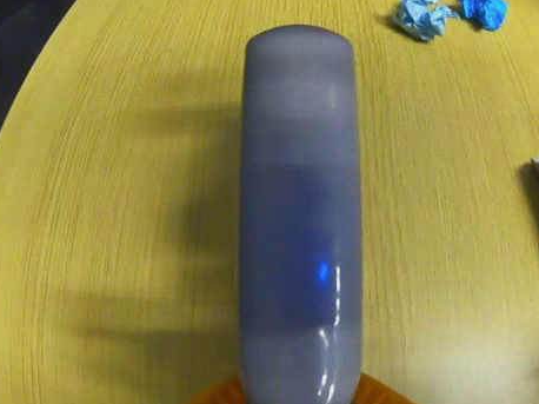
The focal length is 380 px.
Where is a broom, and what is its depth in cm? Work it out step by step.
Location: (300, 231)
Edge pixels: (239, 322), (360, 322)
Size in the image = 360 - 239 = 121 px
Actual size ≈ 3.6 cm
Distance from the camera = focal length · actual size / size in the image = 380 · 3.6 / 121 = 11.3 cm
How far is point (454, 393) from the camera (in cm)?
16.8
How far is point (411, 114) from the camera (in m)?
0.236
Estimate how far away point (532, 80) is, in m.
0.250
